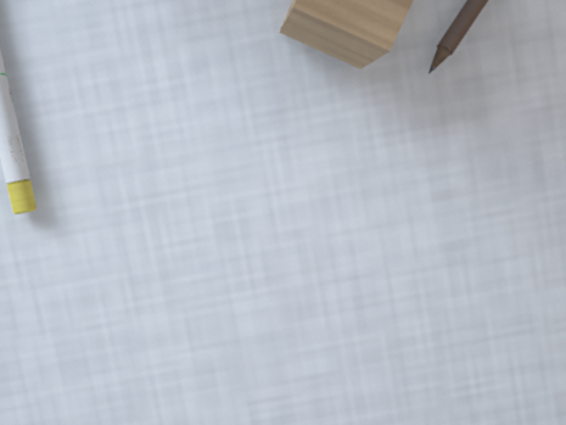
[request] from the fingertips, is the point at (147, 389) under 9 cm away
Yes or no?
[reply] no
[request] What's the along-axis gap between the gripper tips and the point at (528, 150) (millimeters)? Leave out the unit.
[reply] 157
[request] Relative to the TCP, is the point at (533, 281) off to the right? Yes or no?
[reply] yes
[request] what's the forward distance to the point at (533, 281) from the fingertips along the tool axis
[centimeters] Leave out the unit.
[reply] 15.5
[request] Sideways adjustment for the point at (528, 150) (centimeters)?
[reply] right 13.1
